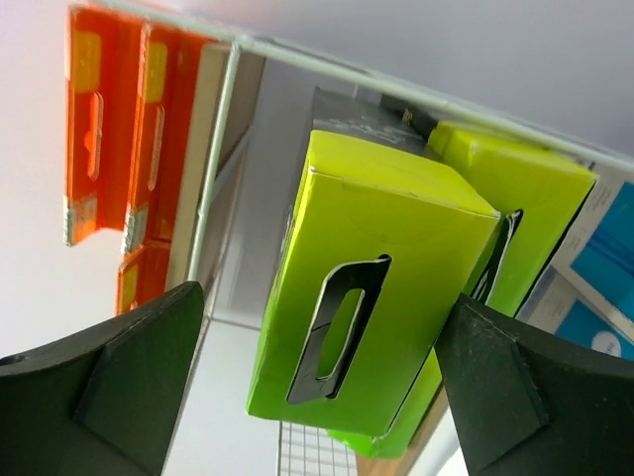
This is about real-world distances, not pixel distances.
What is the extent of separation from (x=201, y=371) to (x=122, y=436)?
0.305 meters

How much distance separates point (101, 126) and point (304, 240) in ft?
0.370

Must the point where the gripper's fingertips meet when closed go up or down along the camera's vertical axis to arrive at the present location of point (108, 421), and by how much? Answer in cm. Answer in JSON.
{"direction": "down", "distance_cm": 2.2}

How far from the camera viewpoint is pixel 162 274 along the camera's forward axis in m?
0.203

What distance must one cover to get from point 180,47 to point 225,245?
0.269 m

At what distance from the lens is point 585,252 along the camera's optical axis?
353 mm

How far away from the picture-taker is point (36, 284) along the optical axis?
0.412 meters

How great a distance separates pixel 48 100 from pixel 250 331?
299mm

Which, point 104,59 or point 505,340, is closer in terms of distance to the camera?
point 505,340

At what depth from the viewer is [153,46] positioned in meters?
0.141

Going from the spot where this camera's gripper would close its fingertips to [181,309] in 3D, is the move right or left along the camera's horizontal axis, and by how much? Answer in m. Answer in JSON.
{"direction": "left", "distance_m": 0.041}

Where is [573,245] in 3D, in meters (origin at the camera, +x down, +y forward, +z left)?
(0.008, 0.368, -0.246)

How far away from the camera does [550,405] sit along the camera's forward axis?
2.72 inches

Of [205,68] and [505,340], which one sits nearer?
[505,340]

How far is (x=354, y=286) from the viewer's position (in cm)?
11.5

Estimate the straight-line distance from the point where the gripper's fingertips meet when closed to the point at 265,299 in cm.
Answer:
29.9

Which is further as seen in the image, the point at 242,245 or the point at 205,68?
the point at 242,245

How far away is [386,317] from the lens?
12.1 centimetres

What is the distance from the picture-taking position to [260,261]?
0.416 meters

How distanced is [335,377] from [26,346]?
0.478 meters

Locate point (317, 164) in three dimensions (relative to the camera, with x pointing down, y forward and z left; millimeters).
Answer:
(-19, 104, -1)

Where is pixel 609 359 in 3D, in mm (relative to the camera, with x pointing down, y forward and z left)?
(24, 74, -57)

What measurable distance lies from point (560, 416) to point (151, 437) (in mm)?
98

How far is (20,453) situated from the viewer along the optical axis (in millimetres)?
62

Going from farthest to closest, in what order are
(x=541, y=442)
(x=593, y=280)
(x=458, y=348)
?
(x=593, y=280), (x=458, y=348), (x=541, y=442)

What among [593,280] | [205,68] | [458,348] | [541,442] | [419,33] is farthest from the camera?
[593,280]

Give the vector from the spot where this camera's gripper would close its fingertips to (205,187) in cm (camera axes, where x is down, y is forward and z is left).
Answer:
(-4.0, 2.2, 4.5)
